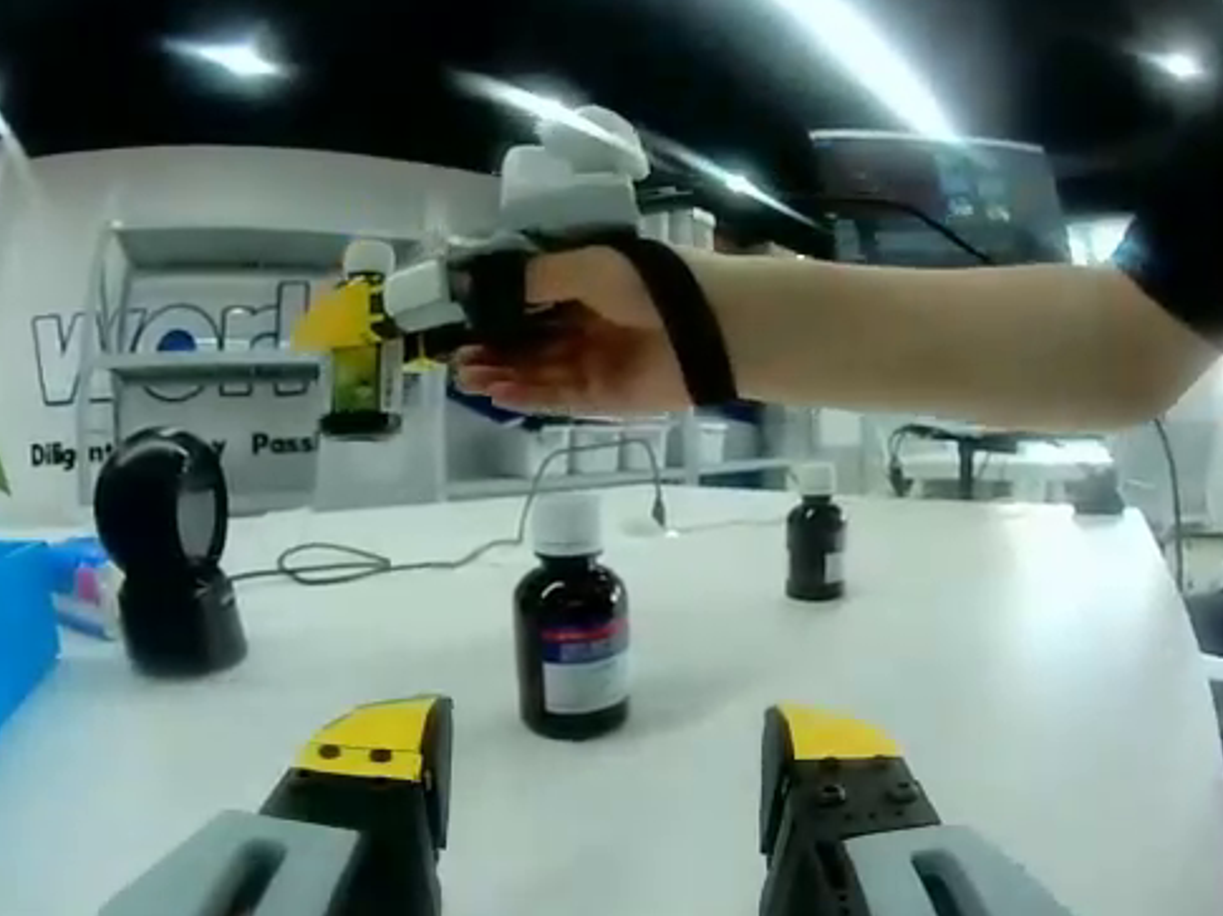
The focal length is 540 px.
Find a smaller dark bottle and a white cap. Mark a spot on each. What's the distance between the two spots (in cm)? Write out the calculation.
Smaller dark bottle: at (568, 599), depth ≈ 21.6 cm
White cap: at (563, 516), depth ≈ 22.6 cm
Offset across the image ≈ 3.4 cm
Depth offset = 22.6 - 21.6 = 1.0 cm
Straight-line distance = sqrt(offset across the image^2 + depth offset^2) = sqrt(3.4^2 + 1.0^2) = 3.5 cm
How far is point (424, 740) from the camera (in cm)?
9.2
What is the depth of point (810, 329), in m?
0.204
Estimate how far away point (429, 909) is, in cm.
6.8
